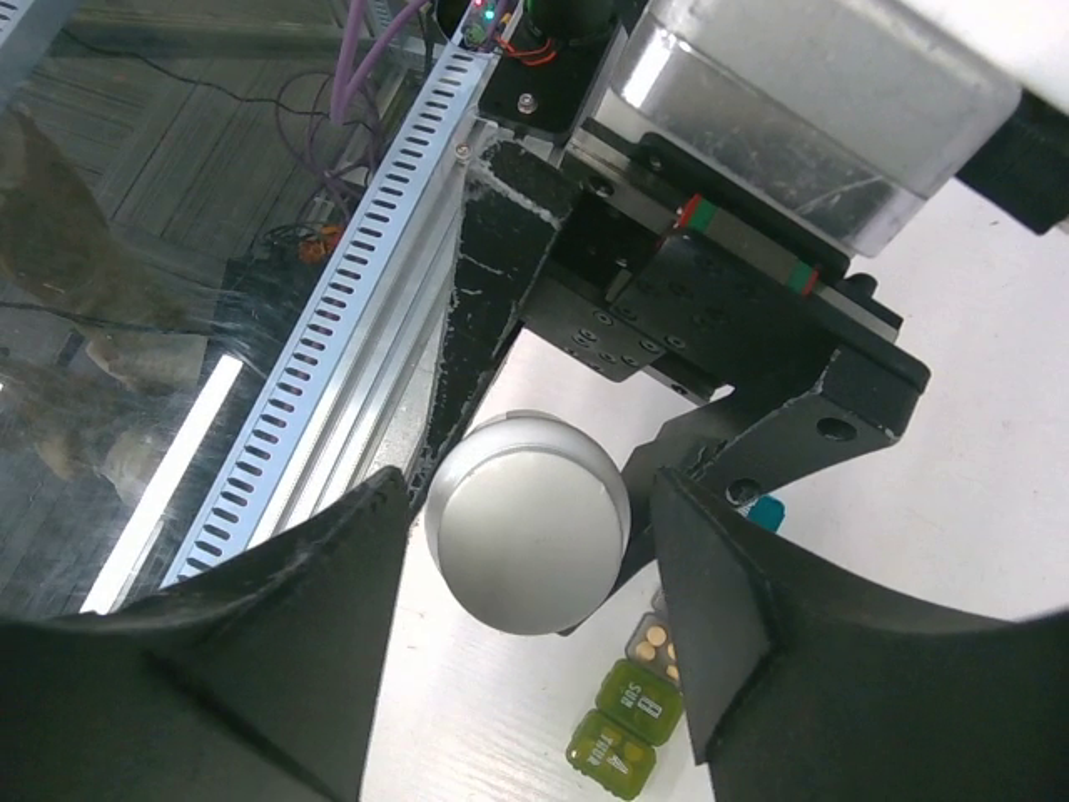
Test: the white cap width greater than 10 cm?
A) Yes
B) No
B)
